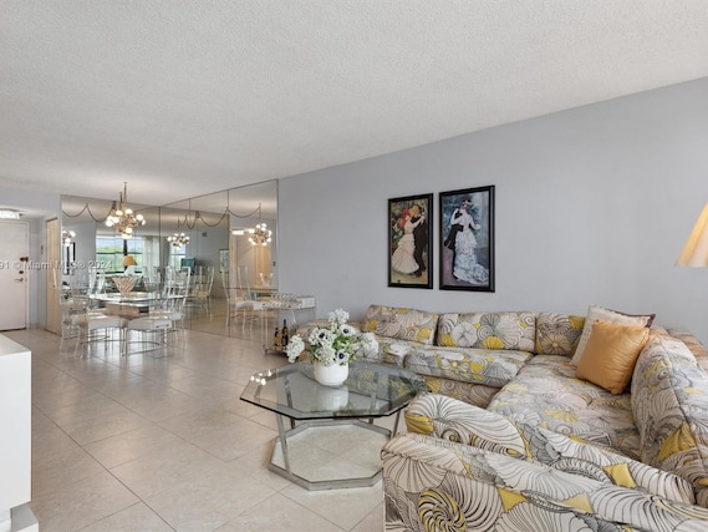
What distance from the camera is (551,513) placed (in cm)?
77

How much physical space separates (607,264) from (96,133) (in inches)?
192

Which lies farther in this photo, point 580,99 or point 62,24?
point 580,99

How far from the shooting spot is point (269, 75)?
265 cm

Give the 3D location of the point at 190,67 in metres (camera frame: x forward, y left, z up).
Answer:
(2.55, 1.09, 1.32)

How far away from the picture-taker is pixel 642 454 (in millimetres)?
1369

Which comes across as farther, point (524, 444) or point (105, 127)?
point (105, 127)

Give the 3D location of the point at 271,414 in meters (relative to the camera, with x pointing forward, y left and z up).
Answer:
(3.13, 0.67, -1.21)

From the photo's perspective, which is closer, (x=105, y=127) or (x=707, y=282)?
(x=707, y=282)

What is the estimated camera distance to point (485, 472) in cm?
88

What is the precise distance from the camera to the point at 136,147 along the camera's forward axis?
13.8 ft

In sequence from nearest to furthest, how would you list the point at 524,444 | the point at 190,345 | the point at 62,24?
the point at 524,444
the point at 62,24
the point at 190,345

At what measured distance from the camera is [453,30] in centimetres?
216

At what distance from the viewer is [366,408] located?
2.18 meters

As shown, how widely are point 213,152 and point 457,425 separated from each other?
4.27 metres

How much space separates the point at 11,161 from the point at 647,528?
21.2ft

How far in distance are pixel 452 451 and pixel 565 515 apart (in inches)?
10.7

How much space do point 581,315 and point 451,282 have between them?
3.98ft

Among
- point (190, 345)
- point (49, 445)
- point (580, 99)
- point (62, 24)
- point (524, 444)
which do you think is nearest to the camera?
point (524, 444)

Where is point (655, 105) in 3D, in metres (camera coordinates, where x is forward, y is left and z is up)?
(2.97, -2.32, 1.24)

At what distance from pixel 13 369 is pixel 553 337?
3509mm

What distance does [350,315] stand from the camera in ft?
15.9

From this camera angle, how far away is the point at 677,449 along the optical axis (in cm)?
103
